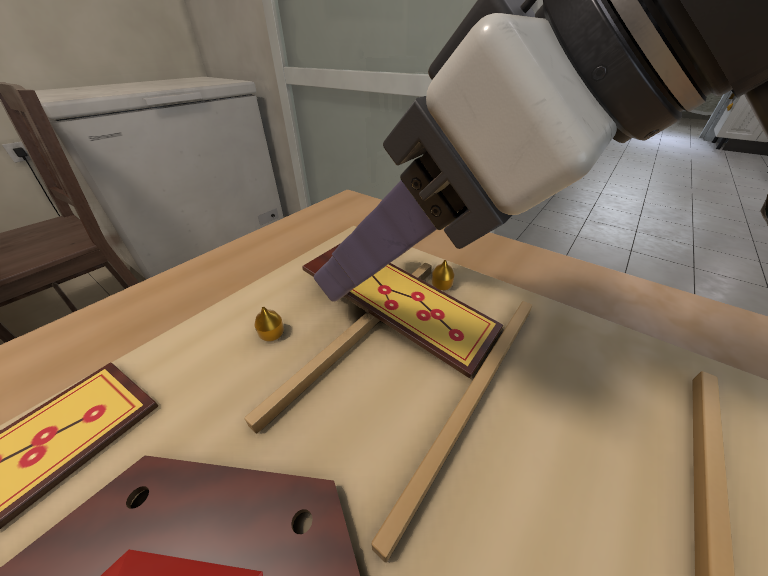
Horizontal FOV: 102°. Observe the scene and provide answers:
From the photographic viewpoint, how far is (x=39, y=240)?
113.6 cm

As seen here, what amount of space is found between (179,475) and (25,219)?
93.43 inches

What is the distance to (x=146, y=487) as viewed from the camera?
0.482ft

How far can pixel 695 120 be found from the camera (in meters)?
4.837

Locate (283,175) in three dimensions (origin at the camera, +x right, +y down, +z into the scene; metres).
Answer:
(-0.673, -0.753, 2.076)

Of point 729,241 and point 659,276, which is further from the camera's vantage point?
point 729,241

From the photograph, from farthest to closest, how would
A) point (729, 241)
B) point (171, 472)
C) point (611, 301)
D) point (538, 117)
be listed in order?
point (729, 241) → point (611, 301) → point (171, 472) → point (538, 117)

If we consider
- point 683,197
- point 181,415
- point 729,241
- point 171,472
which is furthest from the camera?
point 683,197

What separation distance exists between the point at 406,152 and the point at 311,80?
1.661 m

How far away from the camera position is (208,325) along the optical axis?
0.239 metres

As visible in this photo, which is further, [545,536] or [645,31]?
[545,536]

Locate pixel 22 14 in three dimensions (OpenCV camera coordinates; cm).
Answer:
(-162.7, -123.1, 139.5)

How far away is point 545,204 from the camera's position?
2.435 m

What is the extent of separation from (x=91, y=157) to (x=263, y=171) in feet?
2.643

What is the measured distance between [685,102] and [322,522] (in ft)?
0.655

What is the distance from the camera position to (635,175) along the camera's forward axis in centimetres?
293.2

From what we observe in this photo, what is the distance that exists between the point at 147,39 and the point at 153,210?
106.4cm

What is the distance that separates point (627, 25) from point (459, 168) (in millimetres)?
54

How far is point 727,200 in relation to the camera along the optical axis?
2.471 metres

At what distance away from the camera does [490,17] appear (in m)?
0.074

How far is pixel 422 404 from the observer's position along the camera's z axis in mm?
186

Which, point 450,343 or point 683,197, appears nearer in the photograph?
point 450,343

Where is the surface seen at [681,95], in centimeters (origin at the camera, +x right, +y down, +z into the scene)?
(8.6, -5.6, 9.0)
